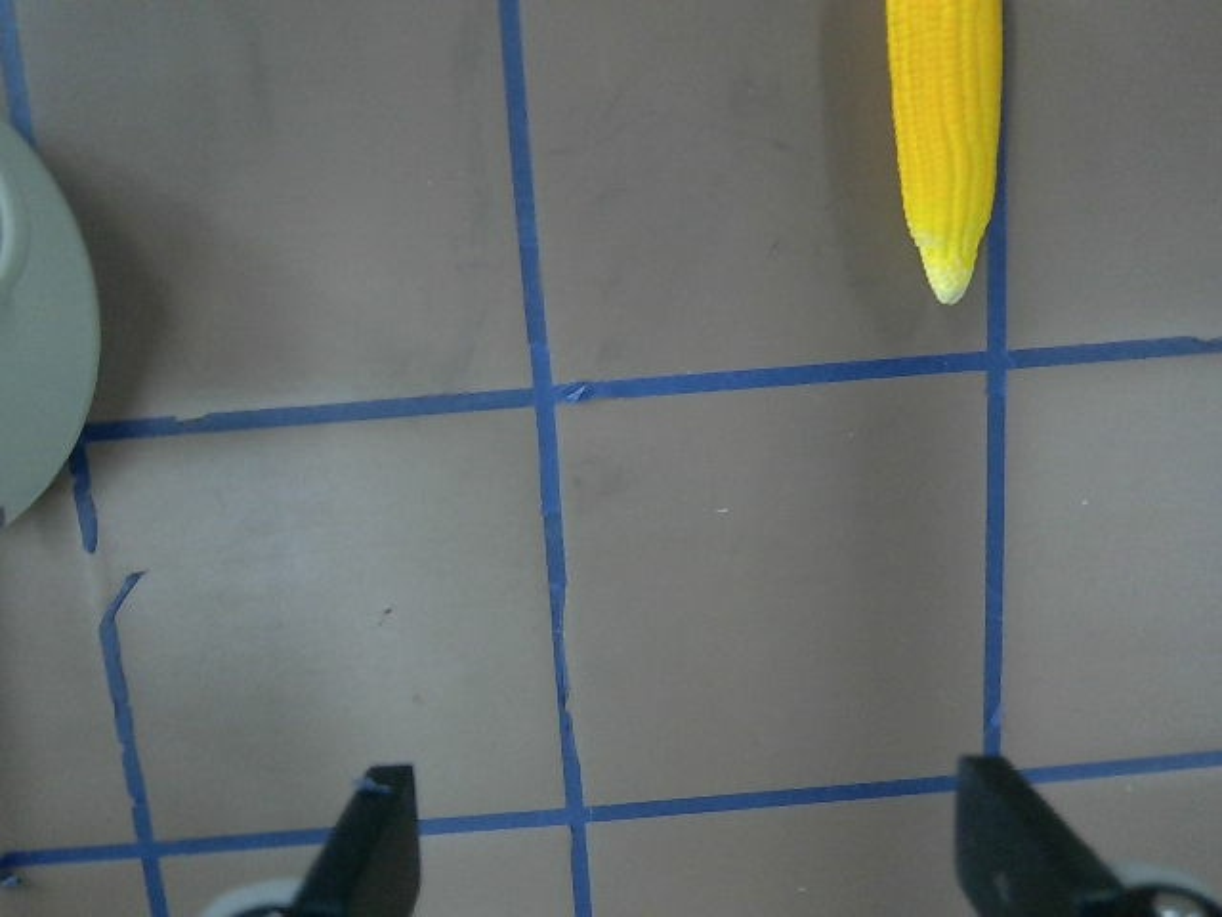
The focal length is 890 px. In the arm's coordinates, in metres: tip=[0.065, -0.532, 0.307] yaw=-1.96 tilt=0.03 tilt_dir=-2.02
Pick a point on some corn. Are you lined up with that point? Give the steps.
Corn: at (944, 42)
Going straight down, the gripper lands at: (626, 508)
Gap right in the image ~ 0.144 m
Gap up in the image ~ 0.214 m
Image right, in the arm's axes = (cos(yaw), sin(yaw)) = (cos(-1.96), sin(-1.96)) = (-0.379, -0.925)
Image up, in the arm's axes = (-sin(yaw), cos(yaw)) = (0.925, -0.379)
Move = gap right * image right + gap up * image up = 0.144 * (-0.379, -0.925) + 0.214 * (0.925, -0.379) = (0.143, -0.214) m
Target = tip + move = (0.065, -0.532) + (0.143, -0.214) = (0.208, -0.746) m
Length of the move = sqrt(0.143**2 + (-0.214)**2) = 0.257 m
Lined up (within 0.02 m)? 0.257 >= 0.02, so no
